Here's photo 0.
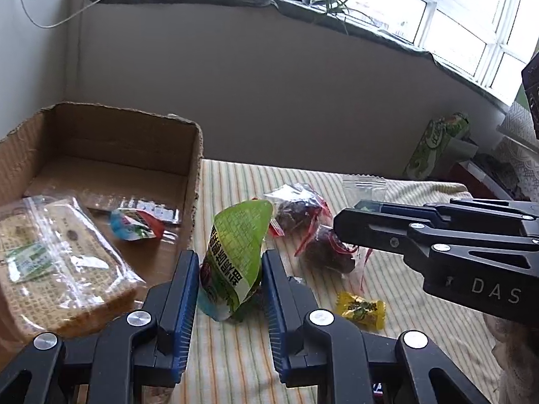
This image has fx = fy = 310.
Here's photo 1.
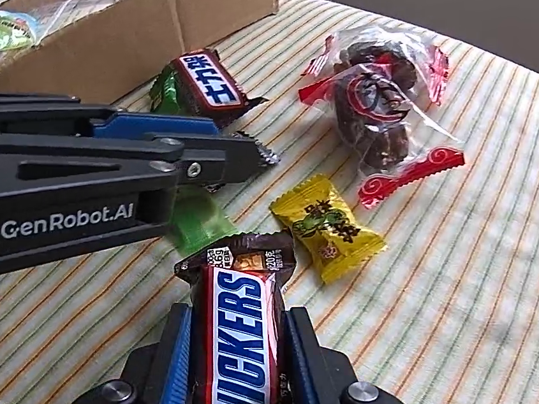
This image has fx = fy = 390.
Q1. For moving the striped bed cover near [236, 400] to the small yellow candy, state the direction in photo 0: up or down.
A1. Up

